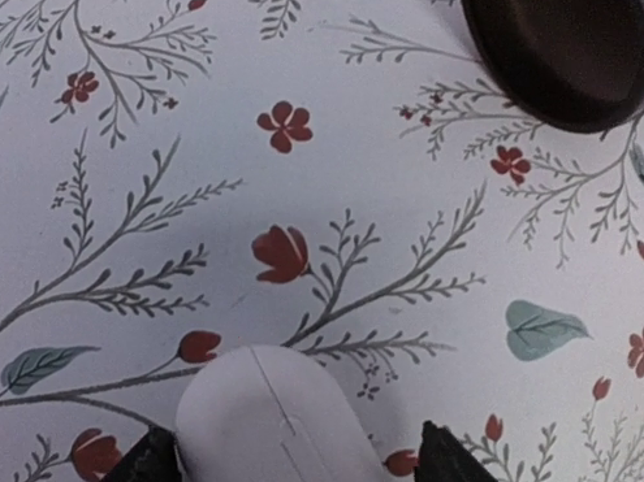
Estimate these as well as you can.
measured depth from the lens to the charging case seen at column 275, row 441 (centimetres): 8.8
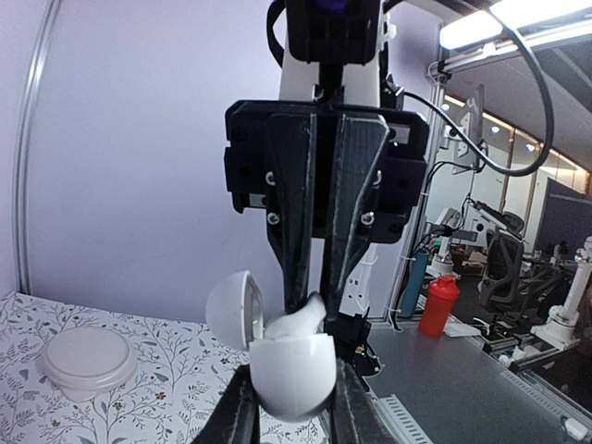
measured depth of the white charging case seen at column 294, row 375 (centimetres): 7.1
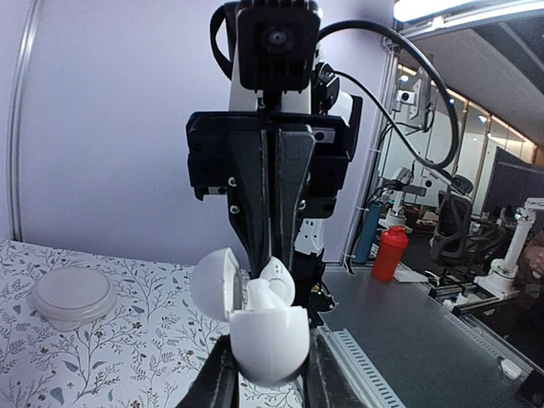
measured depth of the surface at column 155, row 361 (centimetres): 38.9
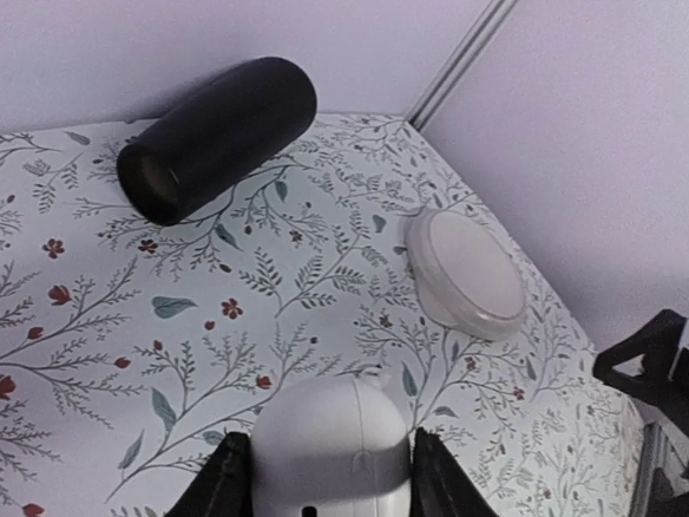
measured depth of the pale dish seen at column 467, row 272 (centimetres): 43.3
